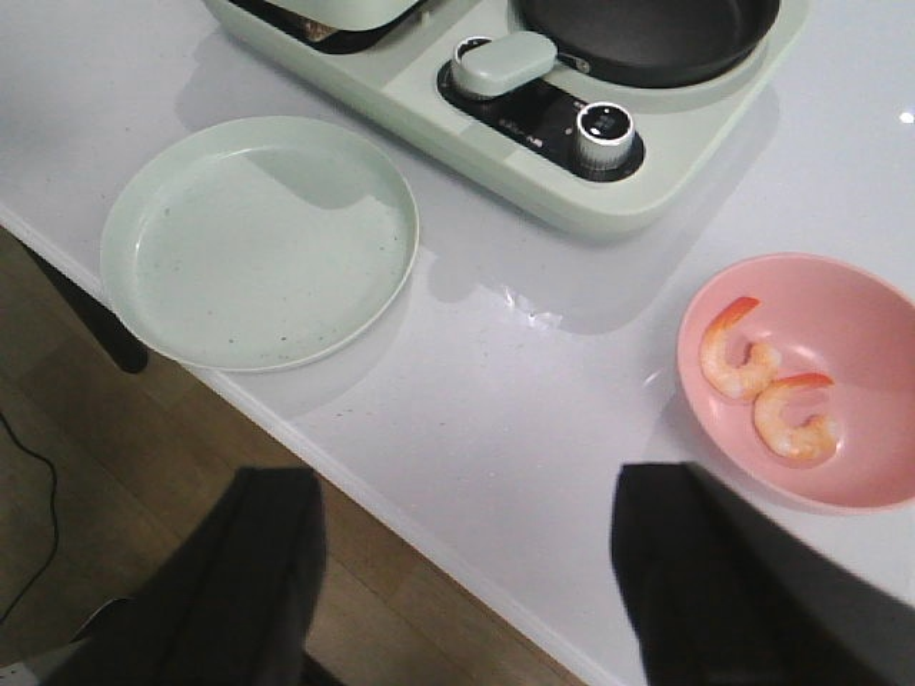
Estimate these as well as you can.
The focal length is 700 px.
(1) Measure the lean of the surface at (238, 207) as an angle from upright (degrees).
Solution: 89 deg
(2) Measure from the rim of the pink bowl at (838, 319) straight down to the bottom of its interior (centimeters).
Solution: 5.1 cm
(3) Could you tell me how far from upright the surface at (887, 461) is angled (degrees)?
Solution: 30 deg
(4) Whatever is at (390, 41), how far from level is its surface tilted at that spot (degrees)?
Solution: 1 deg
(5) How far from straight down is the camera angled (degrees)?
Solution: 28 deg
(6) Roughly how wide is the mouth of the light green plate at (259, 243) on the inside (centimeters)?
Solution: 17.7 cm
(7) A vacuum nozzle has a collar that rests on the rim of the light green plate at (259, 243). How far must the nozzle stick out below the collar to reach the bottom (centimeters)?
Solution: 1.6 cm
